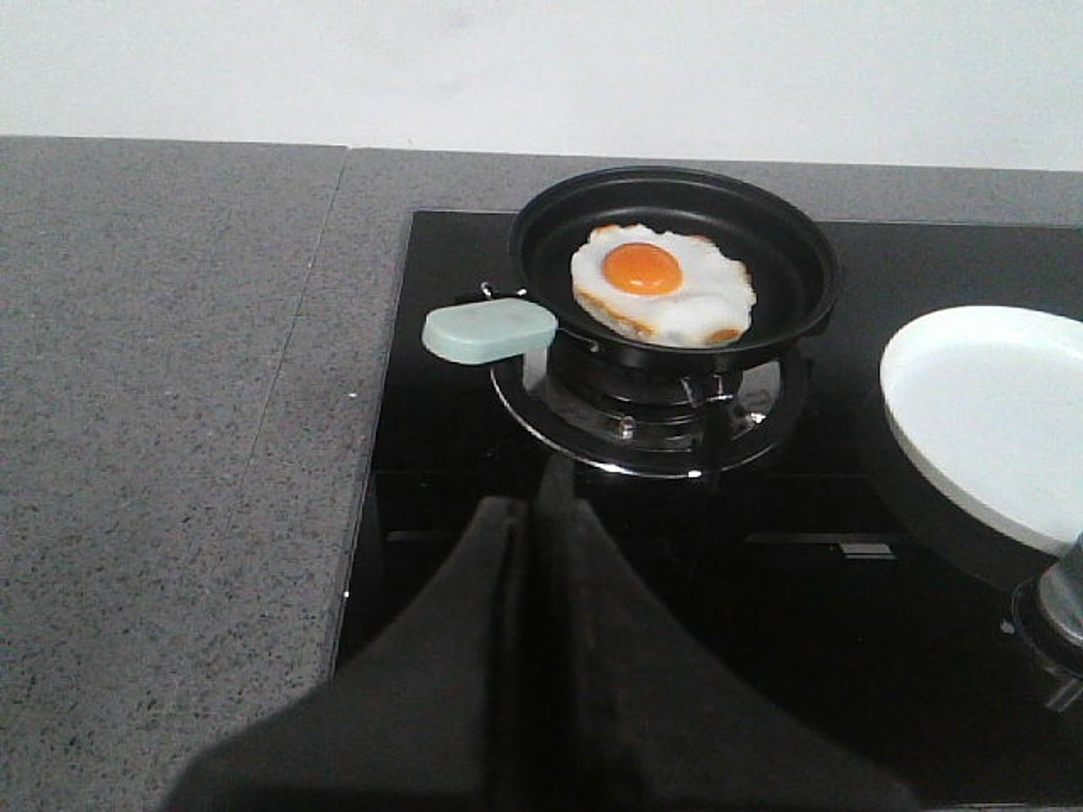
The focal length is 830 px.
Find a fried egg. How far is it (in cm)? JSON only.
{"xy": [660, 286], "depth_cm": 40.8}
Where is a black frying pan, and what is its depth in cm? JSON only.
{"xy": [796, 254], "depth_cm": 43.1}
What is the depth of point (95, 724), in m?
0.311
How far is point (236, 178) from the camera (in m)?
0.616
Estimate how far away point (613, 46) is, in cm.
62.1
